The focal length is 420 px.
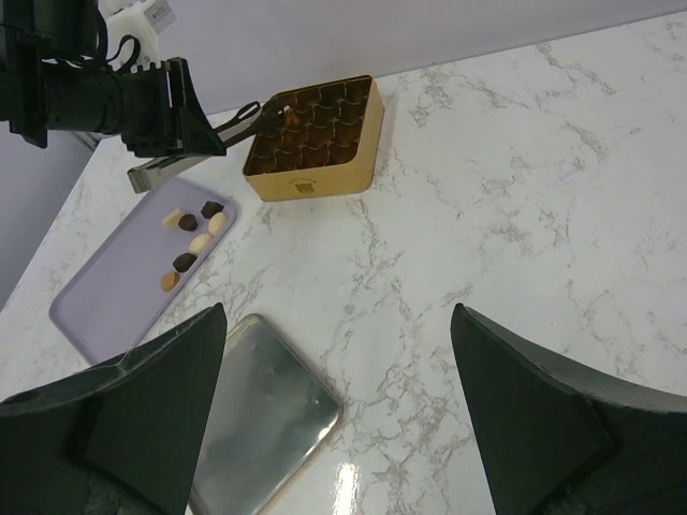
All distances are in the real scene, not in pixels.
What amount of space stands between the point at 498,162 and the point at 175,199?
0.52 metres

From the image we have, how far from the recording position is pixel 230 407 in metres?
0.48

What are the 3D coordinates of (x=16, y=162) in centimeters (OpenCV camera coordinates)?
(-65.6, -19.4, 83.7)

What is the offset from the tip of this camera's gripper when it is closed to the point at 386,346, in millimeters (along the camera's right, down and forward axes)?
(51, 74, 304)

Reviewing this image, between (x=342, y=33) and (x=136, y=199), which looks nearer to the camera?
(x=342, y=33)

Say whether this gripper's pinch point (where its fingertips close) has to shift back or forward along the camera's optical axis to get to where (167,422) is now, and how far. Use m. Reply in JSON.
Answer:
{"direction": "back", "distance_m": 0.049}

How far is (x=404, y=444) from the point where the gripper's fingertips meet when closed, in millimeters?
299

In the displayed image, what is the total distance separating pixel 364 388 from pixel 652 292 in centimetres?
29.1

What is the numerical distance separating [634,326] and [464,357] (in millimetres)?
336

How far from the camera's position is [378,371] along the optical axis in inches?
17.40

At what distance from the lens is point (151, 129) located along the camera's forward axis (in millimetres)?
437

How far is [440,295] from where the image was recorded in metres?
0.46

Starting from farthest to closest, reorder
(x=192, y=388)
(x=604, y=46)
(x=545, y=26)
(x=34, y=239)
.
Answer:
(x=34, y=239), (x=545, y=26), (x=604, y=46), (x=192, y=388)

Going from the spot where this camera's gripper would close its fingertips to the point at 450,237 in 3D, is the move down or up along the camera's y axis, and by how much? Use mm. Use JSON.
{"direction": "up", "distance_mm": 45}

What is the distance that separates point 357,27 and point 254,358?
52.1cm

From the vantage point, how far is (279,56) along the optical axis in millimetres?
716

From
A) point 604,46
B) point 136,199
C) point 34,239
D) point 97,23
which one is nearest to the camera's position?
point 97,23

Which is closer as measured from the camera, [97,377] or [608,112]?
[97,377]

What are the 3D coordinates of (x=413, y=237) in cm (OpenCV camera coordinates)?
(8.8, -2.5, 51.3)

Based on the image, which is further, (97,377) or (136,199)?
(136,199)

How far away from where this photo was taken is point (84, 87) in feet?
1.19

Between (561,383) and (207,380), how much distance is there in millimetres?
99

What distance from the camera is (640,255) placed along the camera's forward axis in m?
0.41

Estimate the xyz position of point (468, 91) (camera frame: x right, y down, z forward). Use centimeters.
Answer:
(18.5, -24.4, 60.9)

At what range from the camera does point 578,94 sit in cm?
53.6

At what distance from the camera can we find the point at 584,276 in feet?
1.37

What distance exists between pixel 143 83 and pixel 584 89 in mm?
529
